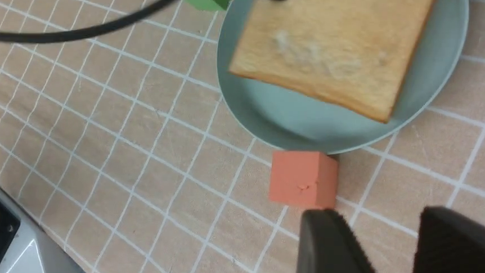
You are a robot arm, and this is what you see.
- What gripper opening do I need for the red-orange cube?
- Approx. 0.046 meters
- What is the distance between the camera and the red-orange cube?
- Approx. 0.351 meters
